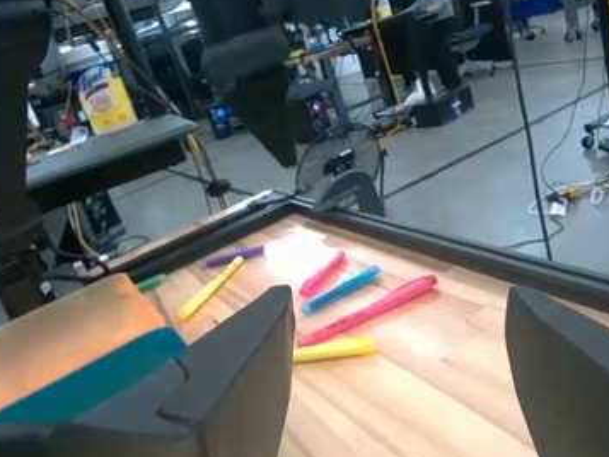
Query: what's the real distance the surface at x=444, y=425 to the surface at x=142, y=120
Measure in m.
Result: They're about 1.247 metres apart.
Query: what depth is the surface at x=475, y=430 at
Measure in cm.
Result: Approximately 32.7 centimetres.
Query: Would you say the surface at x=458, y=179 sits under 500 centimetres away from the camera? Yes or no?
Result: yes
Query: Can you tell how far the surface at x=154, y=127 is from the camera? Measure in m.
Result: Estimated at 1.158 metres.
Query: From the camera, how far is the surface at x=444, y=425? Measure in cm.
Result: Roughly 34.0 centimetres from the viewpoint.
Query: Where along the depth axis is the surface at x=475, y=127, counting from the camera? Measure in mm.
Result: Somewhere near 3991 millimetres.
